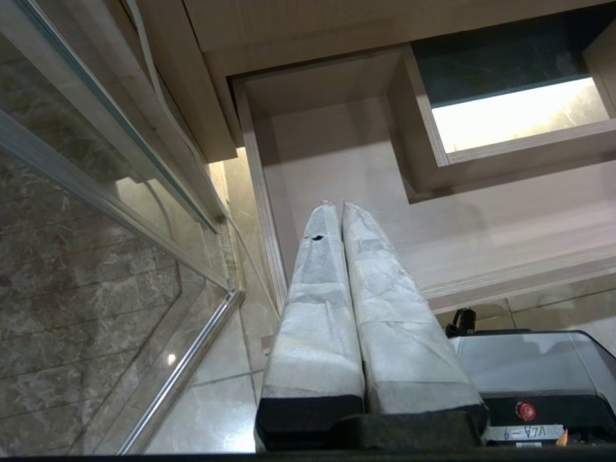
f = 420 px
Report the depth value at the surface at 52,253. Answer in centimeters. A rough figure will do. 88 centimeters.
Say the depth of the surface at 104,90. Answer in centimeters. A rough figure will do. 39 centimeters.
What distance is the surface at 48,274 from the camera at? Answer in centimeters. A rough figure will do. 87 centimeters.
